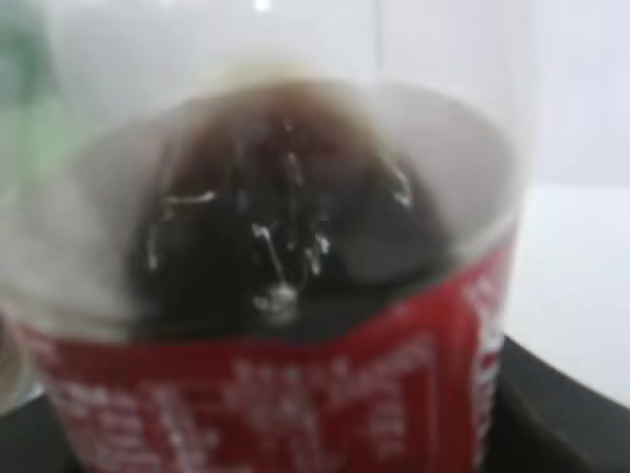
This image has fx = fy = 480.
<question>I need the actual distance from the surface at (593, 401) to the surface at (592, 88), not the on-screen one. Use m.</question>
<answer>0.28</answer>
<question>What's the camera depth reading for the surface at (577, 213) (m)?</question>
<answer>0.31</answer>
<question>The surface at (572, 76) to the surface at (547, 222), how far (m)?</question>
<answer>0.09</answer>
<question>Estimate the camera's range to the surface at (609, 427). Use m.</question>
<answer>0.06</answer>
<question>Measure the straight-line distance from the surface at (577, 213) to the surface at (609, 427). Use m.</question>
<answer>0.29</answer>
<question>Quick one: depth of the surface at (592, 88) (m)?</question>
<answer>0.29</answer>
